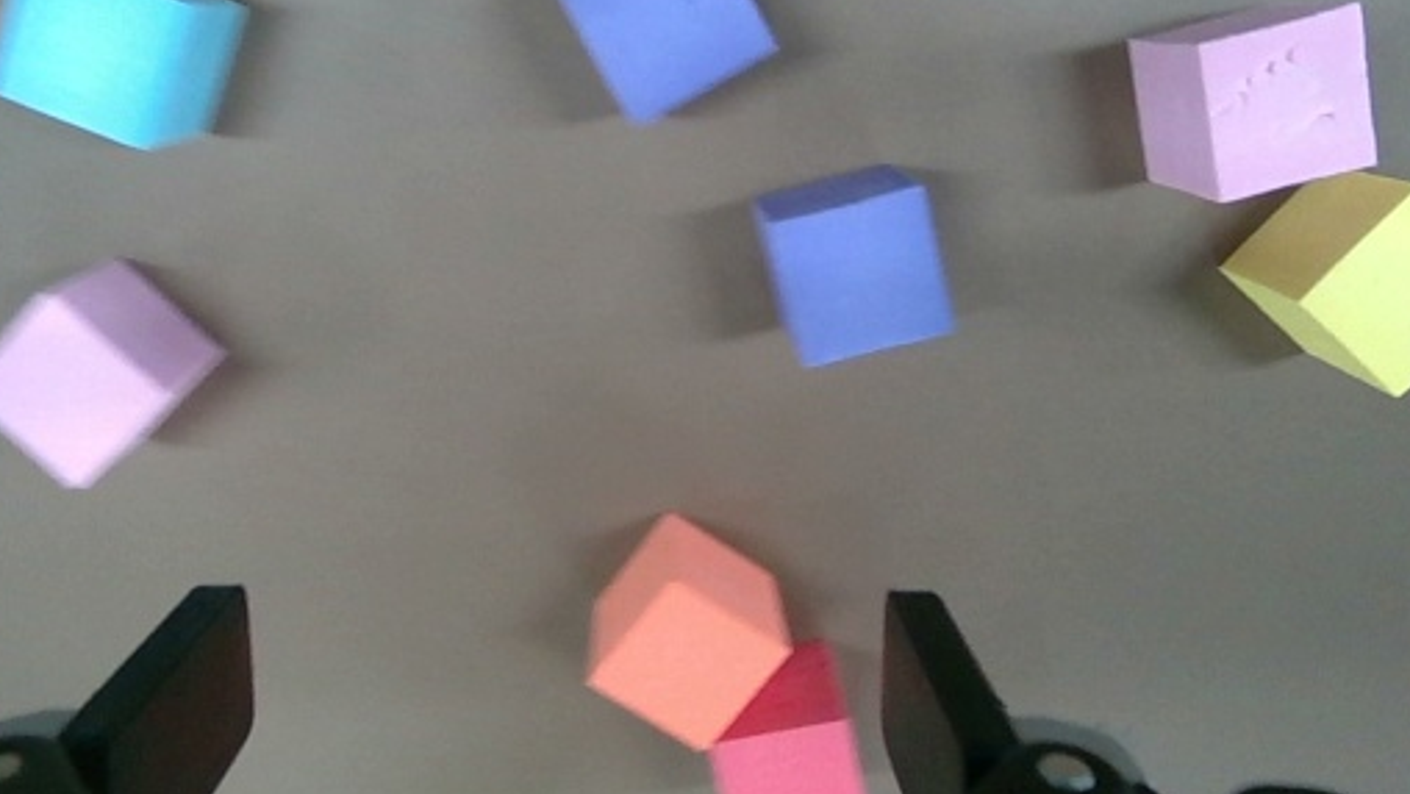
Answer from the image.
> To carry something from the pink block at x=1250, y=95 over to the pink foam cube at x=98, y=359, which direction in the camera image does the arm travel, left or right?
left
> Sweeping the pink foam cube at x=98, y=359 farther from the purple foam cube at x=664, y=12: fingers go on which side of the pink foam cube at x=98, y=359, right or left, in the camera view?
right
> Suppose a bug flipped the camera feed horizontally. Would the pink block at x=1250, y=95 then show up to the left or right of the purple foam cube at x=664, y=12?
left
